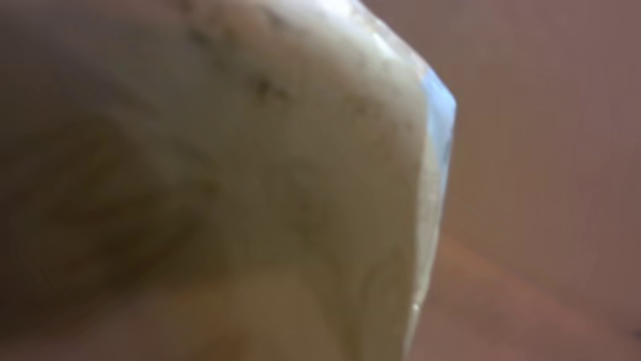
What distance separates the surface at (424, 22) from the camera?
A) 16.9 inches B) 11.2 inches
B) 11.2 inches
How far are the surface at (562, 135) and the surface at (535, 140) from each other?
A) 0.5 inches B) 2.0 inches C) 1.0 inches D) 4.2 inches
C) 1.0 inches
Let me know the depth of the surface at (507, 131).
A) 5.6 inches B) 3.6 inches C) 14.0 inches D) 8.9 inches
C) 14.0 inches
